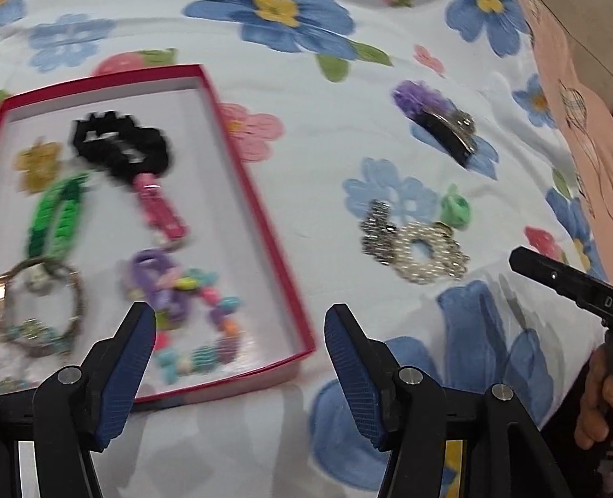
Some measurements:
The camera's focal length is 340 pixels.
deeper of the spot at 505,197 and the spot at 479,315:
The spot at 505,197.
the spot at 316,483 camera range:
0.146 metres.
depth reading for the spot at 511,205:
0.388 metres.
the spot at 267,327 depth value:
0.196 metres.
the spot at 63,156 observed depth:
0.218 metres.
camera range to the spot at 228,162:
0.256 metres.
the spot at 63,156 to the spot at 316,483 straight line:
0.299 metres.
